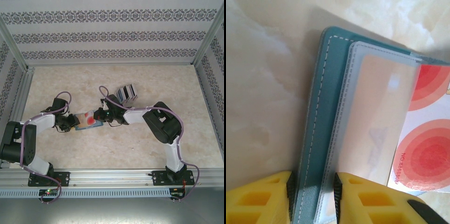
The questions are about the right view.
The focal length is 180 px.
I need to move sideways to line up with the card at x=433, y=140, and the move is 74 millimetres to the right.
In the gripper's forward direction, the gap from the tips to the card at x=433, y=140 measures 26 millimetres.
